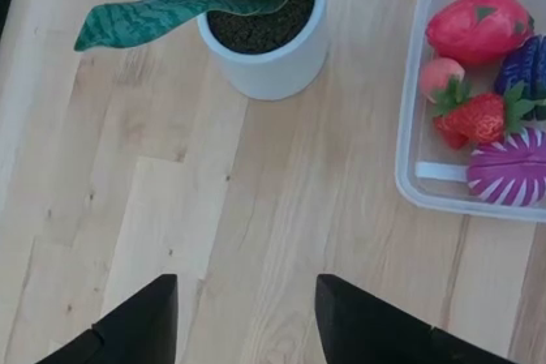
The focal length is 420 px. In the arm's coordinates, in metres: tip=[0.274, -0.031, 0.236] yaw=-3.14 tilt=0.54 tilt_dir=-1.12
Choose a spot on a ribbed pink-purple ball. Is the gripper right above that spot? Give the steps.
Ribbed pink-purple ball: pixel (516, 167)
Going straight down, the gripper lands at: (302, 285)
Error right in the picture: about 0.143 m
Error up in the picture: about 0.077 m
Picture right, in the arm's axes = (cos(yaw), sin(yaw)) = (cos(-3.14), sin(-3.14)) = (-1.000, -0.002)
Picture up, in the arm's axes = (-sin(yaw), cos(yaw)) = (0.002, -1.000)
Move = error right * picture right + error up * picture up = 0.143 * (-1.000, -0.002) + 0.077 * (0.002, -1.000) = (-0.143, -0.077) m
Target = tip + move = (0.274, -0.031) + (-0.143, -0.077) = (0.131, -0.108) m
Length of the move = sqrt((-0.143)^2 + (-0.077)^2) = 0.162 m
Lined up (within 0.02 m)? 0.162 >= 0.02, so no
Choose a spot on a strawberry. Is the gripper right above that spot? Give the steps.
Strawberry: pixel (477, 117)
Going straight down, the gripper lands at: (302, 285)
Error right in the picture: about 0.120 m
Error up in the picture: about 0.111 m
Picture right, in the arm's axes = (cos(yaw), sin(yaw)) = (cos(-3.14), sin(-3.14)) = (-1.000, -0.002)
Picture up, in the arm's axes = (-sin(yaw), cos(yaw)) = (0.002, -1.000)
Move = error right * picture right + error up * picture up = 0.120 * (-1.000, -0.002) + 0.111 * (0.002, -1.000) = (-0.120, -0.111) m
Target = tip + move = (0.274, -0.031) + (-0.120, -0.111) = (0.154, -0.142) m
Length of the move = sqrt((-0.120)^2 + (-0.111)^2) = 0.163 m
Lined up (within 0.02 m)? 0.163 >= 0.02, so no
